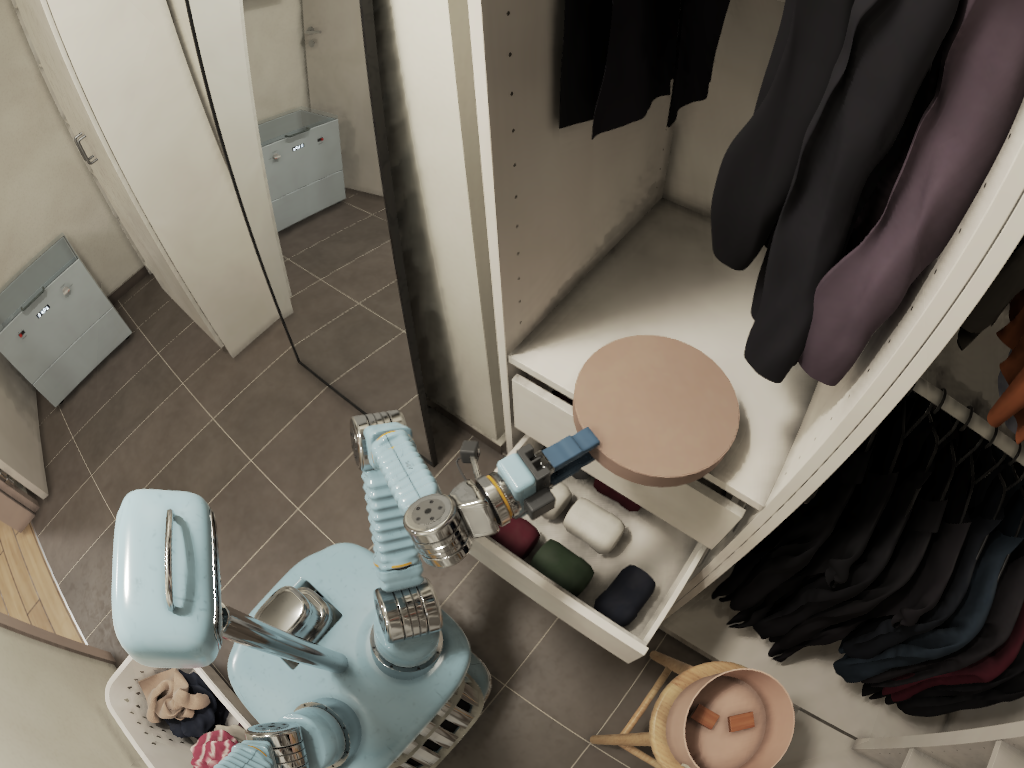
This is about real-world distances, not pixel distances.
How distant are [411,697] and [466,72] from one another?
123.0 cm

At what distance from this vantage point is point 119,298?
2414mm

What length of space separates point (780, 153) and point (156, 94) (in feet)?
5.800

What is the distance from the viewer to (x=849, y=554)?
28.47 inches

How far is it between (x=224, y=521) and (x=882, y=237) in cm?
197.6

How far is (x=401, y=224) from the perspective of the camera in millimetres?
1198

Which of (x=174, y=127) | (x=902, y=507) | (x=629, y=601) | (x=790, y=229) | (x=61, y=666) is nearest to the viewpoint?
(x=790, y=229)

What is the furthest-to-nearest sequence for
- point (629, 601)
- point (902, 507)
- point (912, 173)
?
point (629, 601) > point (902, 507) > point (912, 173)

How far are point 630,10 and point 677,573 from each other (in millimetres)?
1002

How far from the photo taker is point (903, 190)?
0.338m

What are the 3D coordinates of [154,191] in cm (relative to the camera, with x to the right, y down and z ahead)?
(-121.6, -65.5, 142.9)

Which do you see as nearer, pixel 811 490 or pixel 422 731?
pixel 811 490

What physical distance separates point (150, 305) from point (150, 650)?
103.23 inches

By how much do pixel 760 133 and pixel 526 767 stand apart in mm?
1538

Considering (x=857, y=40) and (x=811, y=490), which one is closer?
(x=857, y=40)

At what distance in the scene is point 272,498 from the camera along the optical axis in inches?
67.64

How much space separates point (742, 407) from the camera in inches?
30.83

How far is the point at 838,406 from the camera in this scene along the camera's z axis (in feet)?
1.766

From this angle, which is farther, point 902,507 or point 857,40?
point 902,507

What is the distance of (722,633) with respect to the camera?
132.2 centimetres

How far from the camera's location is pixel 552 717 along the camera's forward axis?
1.293m

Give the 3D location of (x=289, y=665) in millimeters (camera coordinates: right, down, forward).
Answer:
(-517, 654, 1032)

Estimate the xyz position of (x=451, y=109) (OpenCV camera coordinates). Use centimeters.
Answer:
(-10.5, -47.9, 83.3)
